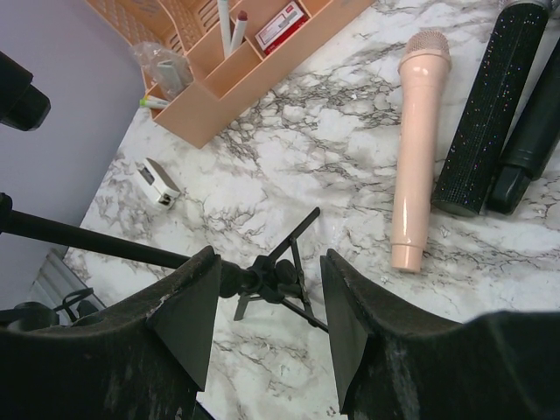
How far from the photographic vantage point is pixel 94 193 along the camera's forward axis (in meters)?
0.71

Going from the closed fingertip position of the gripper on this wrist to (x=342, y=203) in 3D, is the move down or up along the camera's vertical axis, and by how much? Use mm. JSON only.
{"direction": "up", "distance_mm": 29}

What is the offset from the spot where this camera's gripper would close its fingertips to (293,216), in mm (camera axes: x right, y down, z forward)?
(18, -15, 250)

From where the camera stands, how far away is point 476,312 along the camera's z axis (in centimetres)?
27.4

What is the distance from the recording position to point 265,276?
26.8 centimetres

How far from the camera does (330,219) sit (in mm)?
372

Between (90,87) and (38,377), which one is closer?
(38,377)

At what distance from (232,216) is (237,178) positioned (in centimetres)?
5.5

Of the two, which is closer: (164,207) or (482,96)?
(482,96)

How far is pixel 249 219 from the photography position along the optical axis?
17.06 inches

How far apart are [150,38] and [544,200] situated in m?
0.66

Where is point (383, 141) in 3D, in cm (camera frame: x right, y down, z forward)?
(10.8, -7.6, 36.6)

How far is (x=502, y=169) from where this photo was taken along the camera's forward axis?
27.2 centimetres

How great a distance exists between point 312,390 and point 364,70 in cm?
35.7

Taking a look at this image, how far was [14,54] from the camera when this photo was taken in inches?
21.85

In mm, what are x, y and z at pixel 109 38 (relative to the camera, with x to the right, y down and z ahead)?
(-331, -332, 648)

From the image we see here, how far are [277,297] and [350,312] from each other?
0.657 feet

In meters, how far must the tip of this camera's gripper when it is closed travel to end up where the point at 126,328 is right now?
0.09

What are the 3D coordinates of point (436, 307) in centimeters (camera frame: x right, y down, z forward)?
(13.1, 8.1, 29.1)

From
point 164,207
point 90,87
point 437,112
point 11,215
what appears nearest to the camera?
point 11,215

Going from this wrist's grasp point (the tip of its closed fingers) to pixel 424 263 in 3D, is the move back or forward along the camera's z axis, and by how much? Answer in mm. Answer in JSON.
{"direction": "forward", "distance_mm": 158}

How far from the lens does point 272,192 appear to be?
0.43m

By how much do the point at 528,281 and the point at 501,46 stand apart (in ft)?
0.65

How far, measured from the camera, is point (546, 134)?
26.1 cm

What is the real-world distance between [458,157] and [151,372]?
285 mm

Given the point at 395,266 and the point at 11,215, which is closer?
the point at 11,215

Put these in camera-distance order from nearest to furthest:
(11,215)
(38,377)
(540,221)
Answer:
(38,377), (11,215), (540,221)
